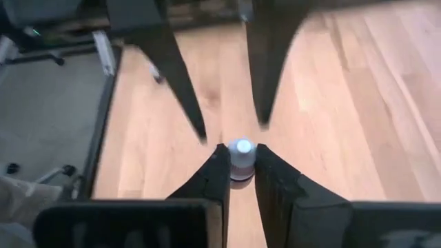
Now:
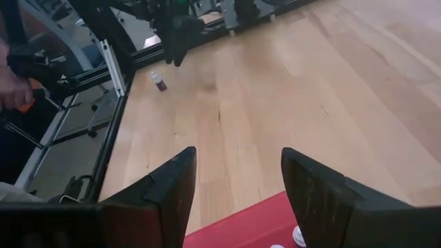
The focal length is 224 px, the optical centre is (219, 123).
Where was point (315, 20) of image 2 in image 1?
[336, 38]
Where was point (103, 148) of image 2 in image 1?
[92, 144]
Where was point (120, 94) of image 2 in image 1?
[109, 73]
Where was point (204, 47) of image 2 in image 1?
[211, 32]
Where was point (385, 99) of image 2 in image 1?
[379, 168]
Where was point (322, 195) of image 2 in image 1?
on the gripper
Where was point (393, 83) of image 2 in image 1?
[391, 151]
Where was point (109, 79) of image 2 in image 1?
[93, 43]
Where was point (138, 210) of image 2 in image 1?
on the gripper
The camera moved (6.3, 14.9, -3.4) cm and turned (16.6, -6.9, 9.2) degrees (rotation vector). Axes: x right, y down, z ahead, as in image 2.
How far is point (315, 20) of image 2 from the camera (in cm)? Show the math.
Same point in image 1: (336, 38)
Lens distortion: small
With the camera's turn undone = (336, 38) rotated by (-16.6, 6.9, -9.2) degrees = (352, 84)
Disparity in y = 84 − 20 = 64 px
Pixels from centre = 84 − 123 = -39 px
Depth = (focal length × move down − pixels from centre × move ahead) / disparity = (224 × 14.9 − (-39) × (-3.4)) / 64 = (3337.6 − 132.6) / 64 = 3205 / 64 = 50.1 cm
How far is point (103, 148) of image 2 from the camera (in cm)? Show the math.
Same point in image 1: (92, 144)
Lens distortion: small
With the camera's turn undone = (92, 144) rotated by (-16.6, 6.9, -9.2) degrees = (127, 229)
Disparity in y = 229 − 148 = 81 px
Pixels from centre = 229 − 123 = 106 px
Depth = (focal length × move down − pixels from centre × move ahead) / disparity = (224 × 14.9 − 106 × (-3.4)) / 81 = (3337.6 − (-360.4)) / 81 = 3698 / 81 = 45.7 cm
